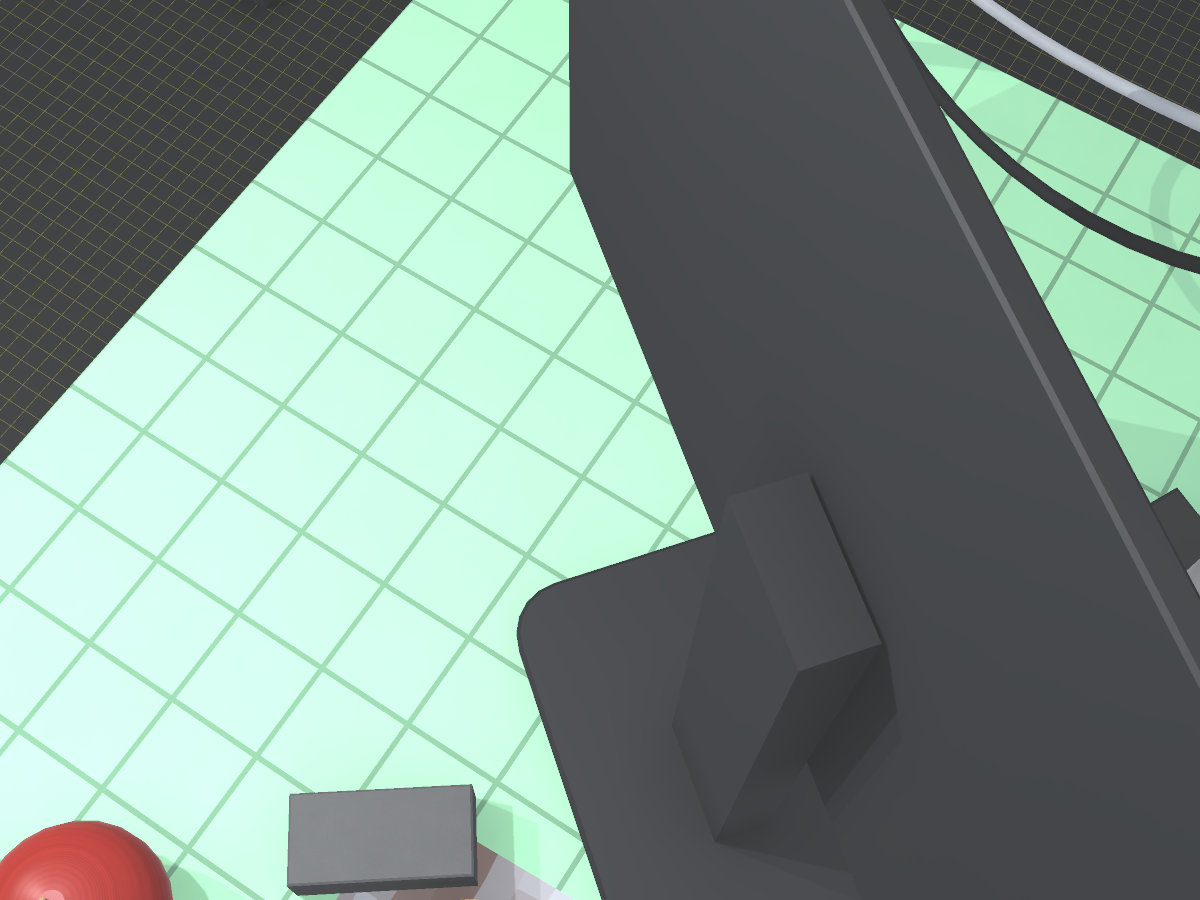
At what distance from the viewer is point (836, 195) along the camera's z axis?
0.35 m

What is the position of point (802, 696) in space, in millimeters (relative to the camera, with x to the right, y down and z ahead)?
(60, 73, 448)

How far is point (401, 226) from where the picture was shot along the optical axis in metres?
0.80

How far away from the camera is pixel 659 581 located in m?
0.71

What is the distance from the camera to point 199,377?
0.76m

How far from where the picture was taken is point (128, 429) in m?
0.75

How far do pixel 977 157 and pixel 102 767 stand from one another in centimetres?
54.8

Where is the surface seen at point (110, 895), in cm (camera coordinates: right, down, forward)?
(-19.3, 17.6, 59.6)

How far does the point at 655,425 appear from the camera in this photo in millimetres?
757

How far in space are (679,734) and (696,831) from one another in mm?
43

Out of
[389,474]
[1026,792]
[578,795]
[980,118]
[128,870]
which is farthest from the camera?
[980,118]

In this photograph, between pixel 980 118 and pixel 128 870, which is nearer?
pixel 128 870

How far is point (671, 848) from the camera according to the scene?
0.66m

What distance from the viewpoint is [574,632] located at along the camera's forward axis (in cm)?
70.1

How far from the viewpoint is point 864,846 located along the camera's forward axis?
514 millimetres

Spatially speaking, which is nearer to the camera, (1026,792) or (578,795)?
(1026,792)

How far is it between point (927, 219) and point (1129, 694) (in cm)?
10.1

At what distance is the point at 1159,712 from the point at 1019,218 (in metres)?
0.58

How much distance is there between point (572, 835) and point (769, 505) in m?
0.29

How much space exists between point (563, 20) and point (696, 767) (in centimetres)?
44.1

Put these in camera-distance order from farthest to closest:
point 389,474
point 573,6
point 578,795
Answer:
1. point 389,474
2. point 578,795
3. point 573,6

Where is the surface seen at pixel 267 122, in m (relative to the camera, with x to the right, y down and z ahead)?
(-0.375, -0.370, 1.702)
